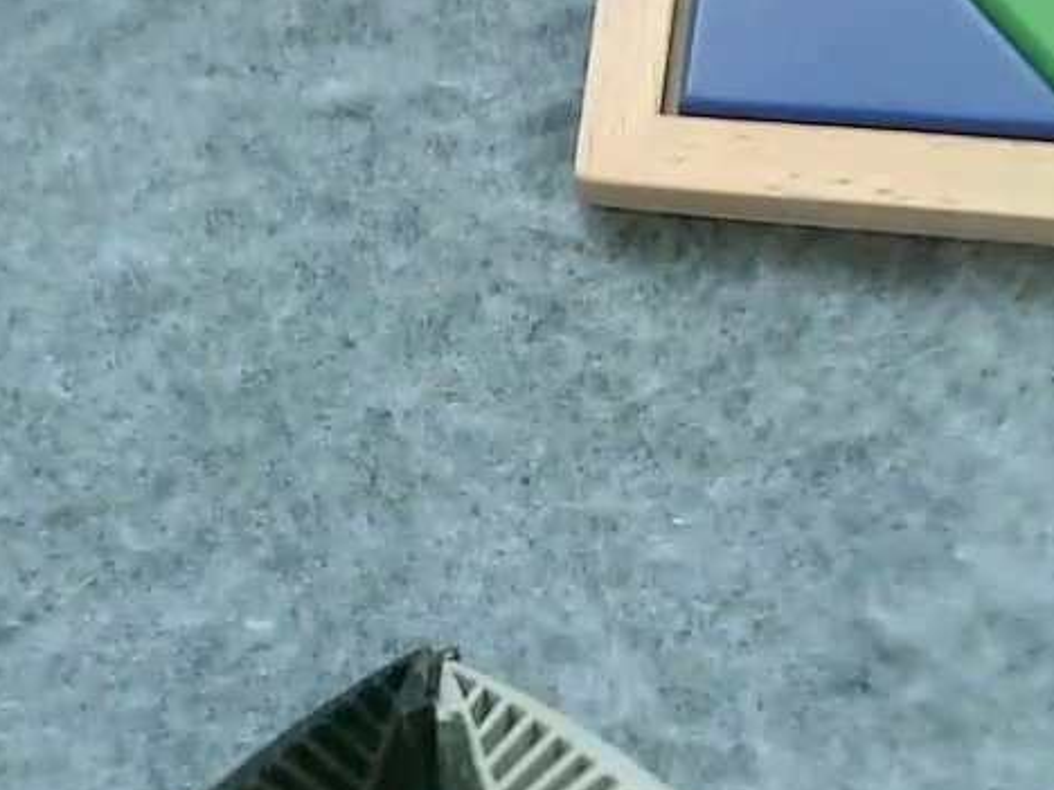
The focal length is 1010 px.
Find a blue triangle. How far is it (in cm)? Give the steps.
Pixel: (901, 59)
Edge pixels: (687, 44), (1031, 67)
Span in the image = √((1031 − 687)² + (67 − 44)²) = 345 px
True span ≈ 4.0 cm
Distance = focal length × true span ÷ span in the image = 1010 × 4.0 ÷ 345 = 11.7 cm
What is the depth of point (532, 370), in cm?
13.6
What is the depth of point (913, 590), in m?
0.127
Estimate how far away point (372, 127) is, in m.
0.141
